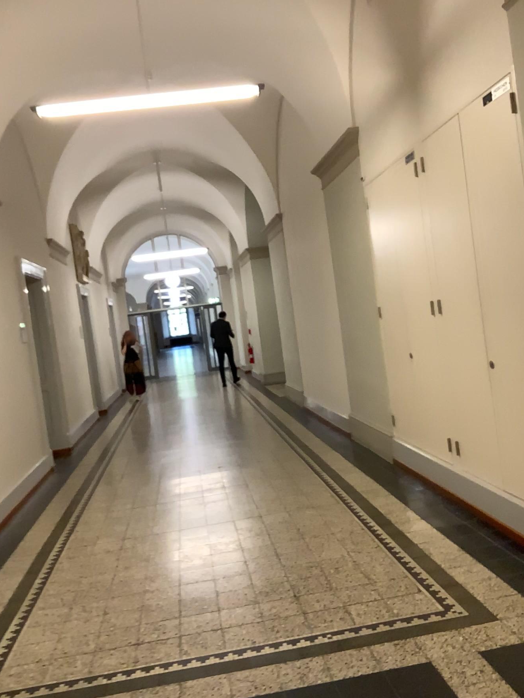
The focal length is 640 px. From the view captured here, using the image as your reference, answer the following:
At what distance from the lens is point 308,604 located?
3211mm

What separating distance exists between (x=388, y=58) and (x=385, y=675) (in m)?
3.96

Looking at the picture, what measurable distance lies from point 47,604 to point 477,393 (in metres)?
2.79

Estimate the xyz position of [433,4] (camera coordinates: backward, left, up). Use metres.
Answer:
(-3.84, -1.03, 2.08)

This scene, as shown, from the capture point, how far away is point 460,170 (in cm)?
379

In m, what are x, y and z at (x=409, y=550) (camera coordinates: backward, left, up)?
(-3.72, -0.85, -1.16)

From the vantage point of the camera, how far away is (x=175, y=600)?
135 inches

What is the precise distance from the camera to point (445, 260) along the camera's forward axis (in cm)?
420

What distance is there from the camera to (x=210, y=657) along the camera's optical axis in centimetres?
283

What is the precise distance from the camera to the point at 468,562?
3.46m

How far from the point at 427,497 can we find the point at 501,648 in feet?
6.64

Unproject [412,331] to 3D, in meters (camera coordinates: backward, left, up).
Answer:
(-4.96, -1.16, 0.14)

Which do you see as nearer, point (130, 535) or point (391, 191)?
point (130, 535)

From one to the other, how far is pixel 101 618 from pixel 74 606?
263 millimetres

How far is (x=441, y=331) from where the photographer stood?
441cm

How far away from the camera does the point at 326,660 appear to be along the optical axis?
2.69m

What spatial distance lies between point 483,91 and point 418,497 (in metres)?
2.75

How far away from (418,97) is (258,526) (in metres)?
3.11

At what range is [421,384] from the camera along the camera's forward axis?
4.92m
